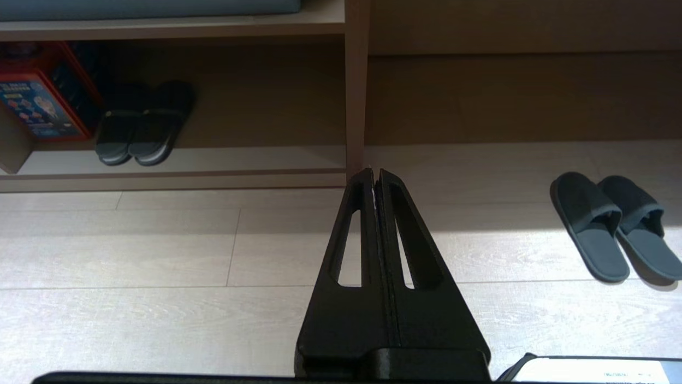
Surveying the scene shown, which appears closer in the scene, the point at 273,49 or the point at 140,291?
the point at 140,291

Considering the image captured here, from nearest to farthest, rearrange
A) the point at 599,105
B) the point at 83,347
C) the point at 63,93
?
the point at 83,347
the point at 63,93
the point at 599,105

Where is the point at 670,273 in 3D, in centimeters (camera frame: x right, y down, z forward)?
(66.3, 16.5, 70.1)

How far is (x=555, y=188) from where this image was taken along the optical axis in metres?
0.856

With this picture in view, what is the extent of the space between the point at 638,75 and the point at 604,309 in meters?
0.813

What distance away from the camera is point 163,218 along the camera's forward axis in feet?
2.781

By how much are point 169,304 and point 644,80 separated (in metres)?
1.445

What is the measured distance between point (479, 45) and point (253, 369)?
1.112 meters

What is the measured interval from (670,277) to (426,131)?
61.1 centimetres

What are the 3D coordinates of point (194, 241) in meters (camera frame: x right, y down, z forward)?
(-0.335, 0.112, 0.812)

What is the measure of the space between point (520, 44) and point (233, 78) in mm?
901

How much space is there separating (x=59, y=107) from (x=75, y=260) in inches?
13.79

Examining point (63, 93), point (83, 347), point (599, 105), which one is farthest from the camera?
point (599, 105)

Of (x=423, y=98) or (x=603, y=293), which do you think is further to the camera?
(x=423, y=98)

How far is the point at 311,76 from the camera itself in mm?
1006

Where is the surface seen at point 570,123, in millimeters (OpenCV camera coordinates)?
(643, -193, 985)

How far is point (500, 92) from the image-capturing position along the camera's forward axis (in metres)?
1.059

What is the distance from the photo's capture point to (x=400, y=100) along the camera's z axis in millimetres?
1051

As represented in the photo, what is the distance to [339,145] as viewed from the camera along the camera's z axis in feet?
2.834

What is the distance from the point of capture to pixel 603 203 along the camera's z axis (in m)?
0.759

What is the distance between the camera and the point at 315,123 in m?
0.906

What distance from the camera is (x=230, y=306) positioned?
2.377 ft
